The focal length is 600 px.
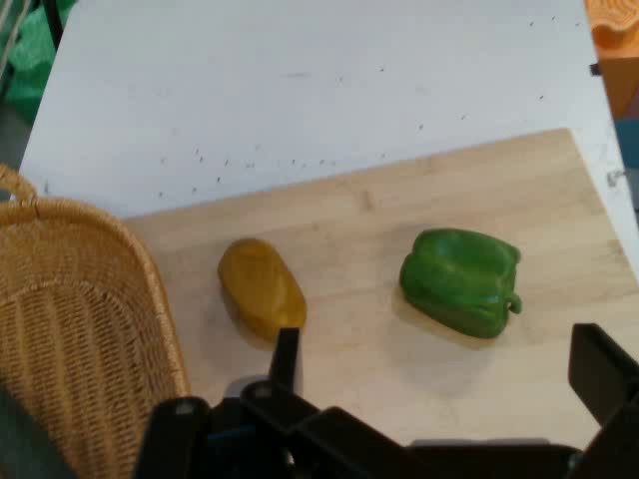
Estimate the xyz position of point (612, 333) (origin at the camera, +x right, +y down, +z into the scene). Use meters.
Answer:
(0.216, 0.070, 0.451)

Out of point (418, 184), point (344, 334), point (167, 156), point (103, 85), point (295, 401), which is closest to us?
point (295, 401)

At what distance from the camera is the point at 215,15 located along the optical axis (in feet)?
2.334

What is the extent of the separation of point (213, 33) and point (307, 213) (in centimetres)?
28.5

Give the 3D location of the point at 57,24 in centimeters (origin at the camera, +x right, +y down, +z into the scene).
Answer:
(-32.8, -26.8, 76.1)

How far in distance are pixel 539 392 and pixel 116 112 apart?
0.504 m

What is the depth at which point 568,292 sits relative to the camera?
0.471 metres

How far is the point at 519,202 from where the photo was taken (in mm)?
516

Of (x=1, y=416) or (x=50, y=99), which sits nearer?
(x=1, y=416)

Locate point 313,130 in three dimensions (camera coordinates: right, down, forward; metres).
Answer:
(-0.007, -0.109, 0.604)

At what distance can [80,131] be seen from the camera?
0.654 metres

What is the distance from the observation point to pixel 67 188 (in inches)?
24.32

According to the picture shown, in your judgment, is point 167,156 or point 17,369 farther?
point 167,156

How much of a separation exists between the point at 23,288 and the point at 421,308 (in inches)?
13.74

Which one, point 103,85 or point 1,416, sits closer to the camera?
point 1,416

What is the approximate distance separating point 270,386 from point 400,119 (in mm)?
495

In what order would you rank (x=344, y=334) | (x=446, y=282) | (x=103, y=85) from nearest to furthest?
1. (x=446, y=282)
2. (x=344, y=334)
3. (x=103, y=85)

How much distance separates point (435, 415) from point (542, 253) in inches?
6.22

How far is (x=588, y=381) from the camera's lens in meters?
0.157

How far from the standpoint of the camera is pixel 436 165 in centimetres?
54.8

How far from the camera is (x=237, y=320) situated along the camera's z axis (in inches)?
19.77

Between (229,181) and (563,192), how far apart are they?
1.001 ft

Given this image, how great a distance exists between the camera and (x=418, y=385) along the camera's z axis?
454 mm
